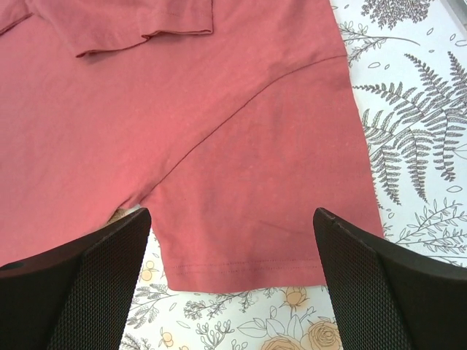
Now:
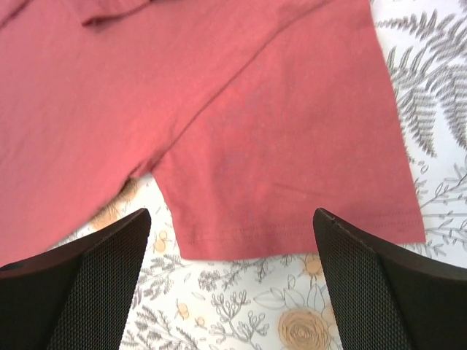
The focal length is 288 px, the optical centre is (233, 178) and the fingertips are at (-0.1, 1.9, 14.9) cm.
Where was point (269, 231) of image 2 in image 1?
[254, 265]
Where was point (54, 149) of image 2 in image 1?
[37, 173]
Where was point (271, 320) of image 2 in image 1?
[253, 348]
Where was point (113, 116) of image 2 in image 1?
[104, 146]
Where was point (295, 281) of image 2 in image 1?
[277, 312]
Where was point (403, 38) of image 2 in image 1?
[376, 101]
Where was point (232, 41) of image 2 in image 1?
[225, 87]
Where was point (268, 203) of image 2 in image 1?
[254, 239]
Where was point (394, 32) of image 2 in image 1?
[368, 95]
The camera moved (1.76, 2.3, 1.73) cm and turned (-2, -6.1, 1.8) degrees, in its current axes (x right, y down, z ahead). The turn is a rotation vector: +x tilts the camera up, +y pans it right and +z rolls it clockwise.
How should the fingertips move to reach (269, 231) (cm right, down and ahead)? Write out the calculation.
In image 1: (254, 265)
Lens distortion: small
Without the rotation = (254, 265) rotated by (2, 6.1, -1.8) degrees = (287, 254)
Disparity in y = 254 - 231 = 23 px
Pixels from centre = 254 - 178 = 76 px
Depth = (focal length · move down - pixels from centre · move ahead) / disparity = (288 · 2.3 - 76 · 1.73) / 23 = (662.4 - 131.48) / 23 = 530.92 / 23 = 23.1 cm
Right of the camera = (x - centre x) · depth / focal length = (269 - 233) · 23.1 / 288 = 2.9 cm
Down from the camera = (y - centre y) · depth / focal length = (231 - 178) · 23.1 / 288 = 4.3 cm
Offset = (right, down, depth) - fingertips = (2.9, 4.3, 23.1) - (-0.1, 1.9, 14.9) = (3.0, 2.4, 8.2) cm
Between the fingers? no
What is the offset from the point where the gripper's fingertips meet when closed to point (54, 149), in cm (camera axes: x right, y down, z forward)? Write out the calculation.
In image 1: (37, 173)
Lens distortion: small
Without the rotation = (37, 173) rotated by (2, 6.1, -1.8) degrees = (79, 169)
Disparity in x = 79 - 54 = 25 px
Pixels from centre = 79 - 233 = -154 px
Depth = (focal length · move right - pixels from centre · move ahead) / disparity = (288 · 1.76 - (-154) · 1.73) / 25 = (506.88 - (-266.42)) / 25 = 773.3 / 25 = 30.9 cm
Right of the camera ≈ -19.5 cm
Down from the camera ≈ -3.2 cm
Offset = (right, down, depth) - fingertips = (-19.5, -3.2, 30.9) - (-0.1, 1.9, 14.9) = (-19.4, -5.1, 16.0) cm
Between the fingers? no
